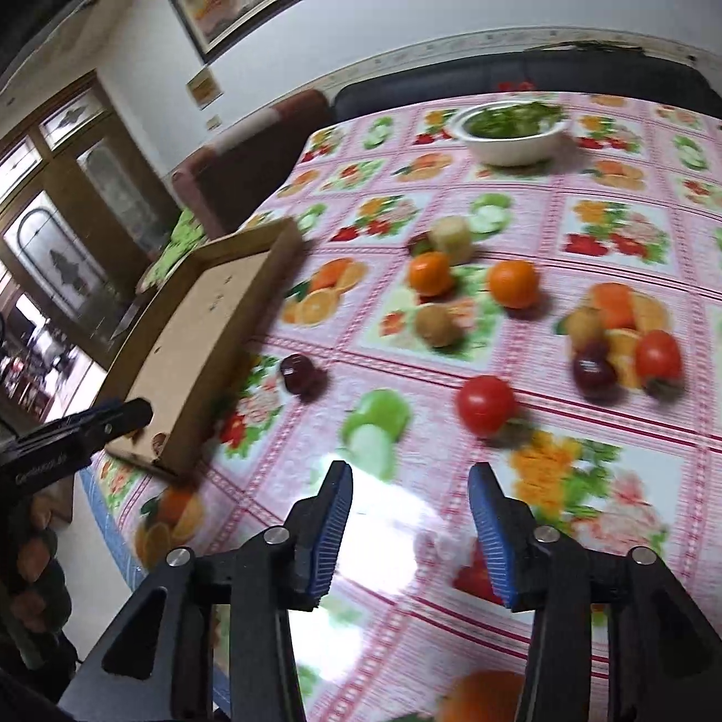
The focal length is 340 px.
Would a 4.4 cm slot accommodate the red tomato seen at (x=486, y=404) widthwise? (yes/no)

Yes

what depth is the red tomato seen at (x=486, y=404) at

16.0 cm

